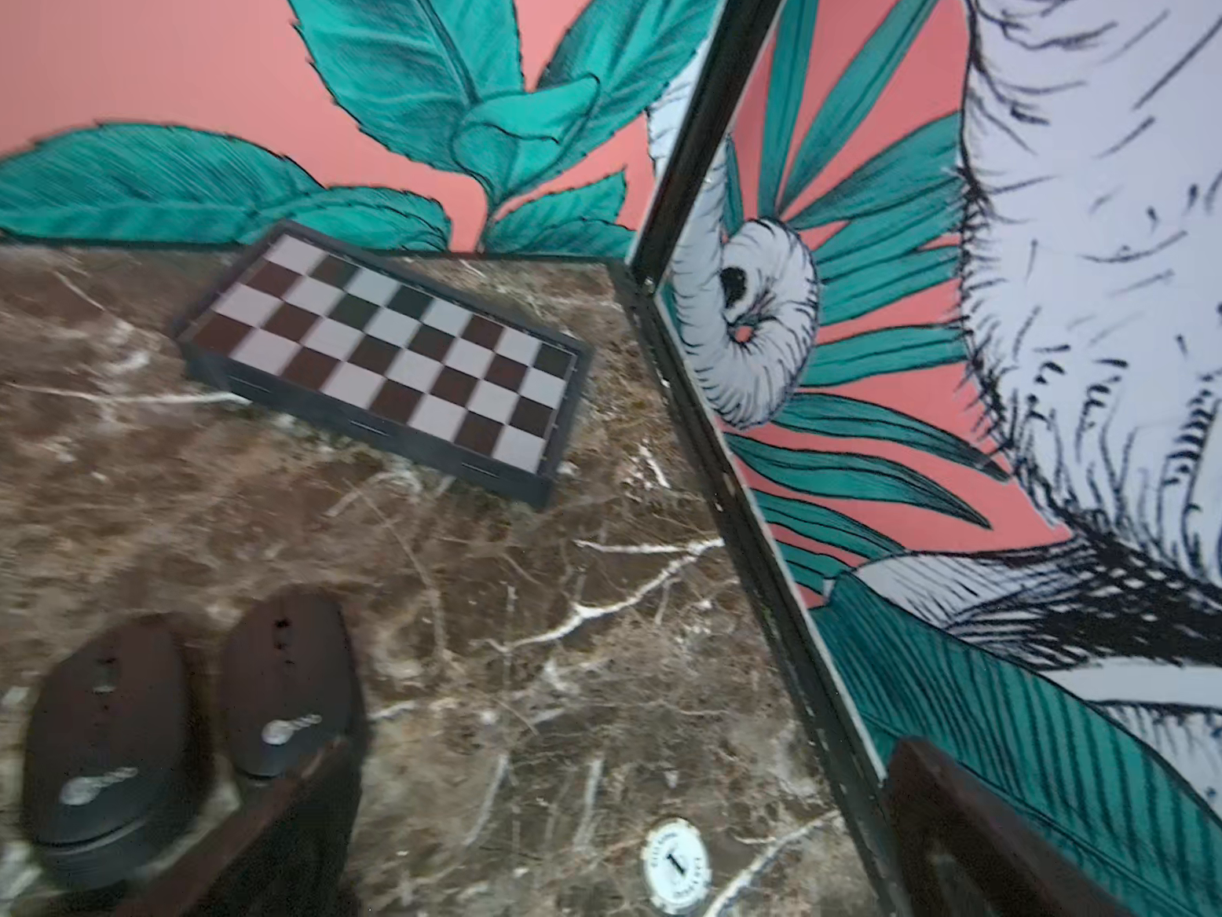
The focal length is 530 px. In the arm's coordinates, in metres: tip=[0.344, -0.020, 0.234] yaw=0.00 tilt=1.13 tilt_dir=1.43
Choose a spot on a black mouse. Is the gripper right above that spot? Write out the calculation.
Black mouse: pixel (115, 748)
Going straight down, the gripper lands at: (492, 842)
Offset right in the image: about -0.166 m
Offset up in the image: about 0.026 m
Image right, in the arm's axes = (cos(yaw), sin(yaw)) = (cos(0.00), sin(0.00)) = (1.000, 0.000)
Image up, in the arm's axes = (-sin(yaw), cos(yaw)) = (0.000, 1.000)
Move = offset right * image right + offset up * image up = -0.166 * (1.000, 0.000) + 0.026 * (0.000, 1.000) = (-0.166, 0.026) m
New position = tip + move = (0.344, -0.020) + (-0.166, 0.026) = (0.178, 0.006) m
Length of the move = sqrt((-0.166)^2 + 0.026^2) = 0.168 m
Lined up (within 0.02 m)? 0.168 >= 0.02, so no
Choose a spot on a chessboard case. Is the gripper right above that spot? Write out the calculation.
Chessboard case: pixel (214, 368)
Going straight down, the gripper lands at: (492, 842)
Offset right in the image: about -0.209 m
Offset up in the image: about 0.223 m
Image right, in the arm's axes = (cos(yaw), sin(yaw)) = (cos(0.00), sin(0.00)) = (1.000, 0.000)
Image up, in the arm's axes = (-sin(yaw), cos(yaw)) = (0.000, 1.000)
Move = offset right * image right + offset up * image up = -0.209 * (1.000, 0.000) + 0.223 * (0.000, 1.000) = (-0.209, 0.223) m
New position = tip + move = (0.344, -0.020) + (-0.209, 0.223) = (0.135, 0.203) m
Length of the move = sqrt((-0.209)^2 + 0.223^2) = 0.306 m
Lined up (within 0.02 m)? 0.306 >= 0.02, so no
